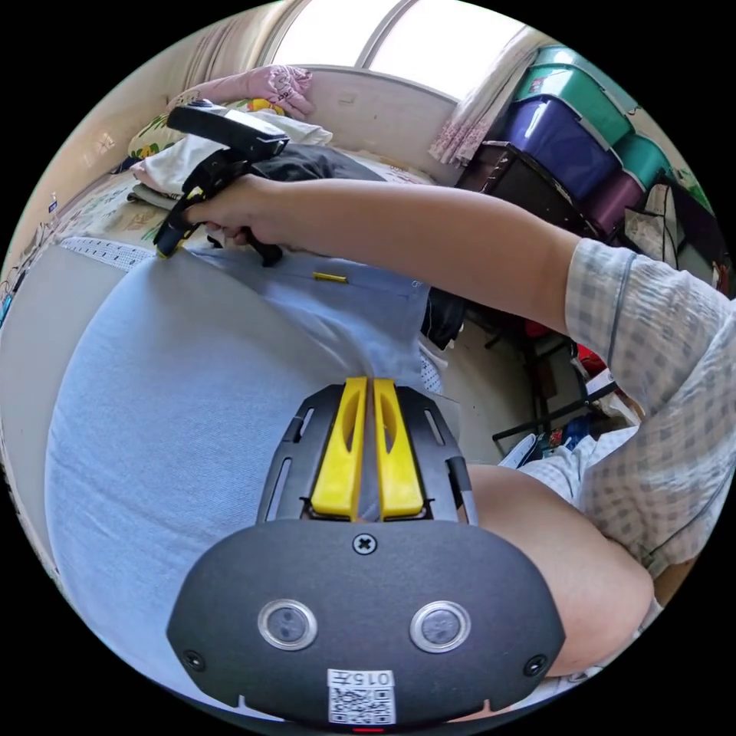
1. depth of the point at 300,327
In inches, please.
It's 6.3 in away.
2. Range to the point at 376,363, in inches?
That's 6.7 in.
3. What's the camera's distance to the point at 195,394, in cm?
About 10.8 cm.
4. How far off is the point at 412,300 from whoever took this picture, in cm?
I'd estimate 21.4 cm.
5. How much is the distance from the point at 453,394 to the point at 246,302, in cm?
Estimated: 92.8 cm.
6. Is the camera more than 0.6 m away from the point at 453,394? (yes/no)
yes
